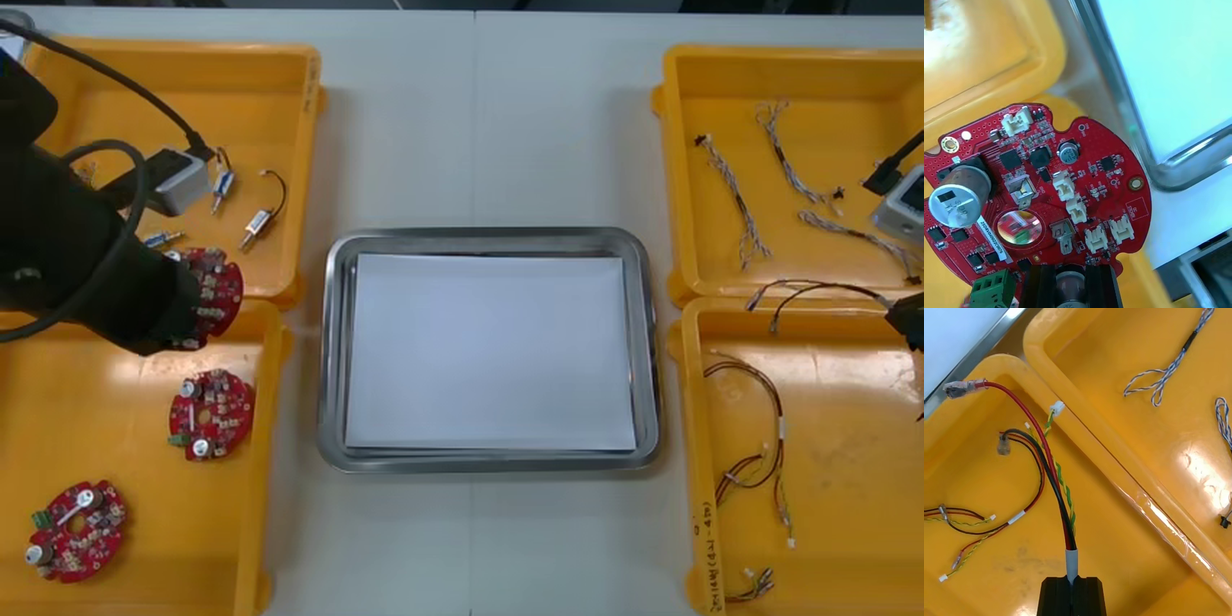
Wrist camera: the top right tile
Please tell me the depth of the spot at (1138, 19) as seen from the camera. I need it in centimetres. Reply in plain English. From the viewpoint of this photo, the spot at (1138, 19) is 22.3 centimetres away.
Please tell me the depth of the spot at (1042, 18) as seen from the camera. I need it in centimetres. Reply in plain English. From the viewpoint of this photo, the spot at (1042, 18) is 14.8 centimetres away.
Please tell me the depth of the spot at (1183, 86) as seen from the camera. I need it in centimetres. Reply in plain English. From the viewpoint of this photo, the spot at (1183, 86) is 25.6 centimetres away.
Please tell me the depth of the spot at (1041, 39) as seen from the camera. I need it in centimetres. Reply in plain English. From the viewpoint of this photo, the spot at (1041, 39) is 15.3 centimetres away.
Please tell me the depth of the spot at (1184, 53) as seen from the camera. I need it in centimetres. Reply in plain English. From the viewpoint of this photo, the spot at (1184, 53) is 24.4 centimetres away.
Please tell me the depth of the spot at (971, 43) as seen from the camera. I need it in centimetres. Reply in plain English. From the viewpoint of this photo, the spot at (971, 43) is 20.2 centimetres away.
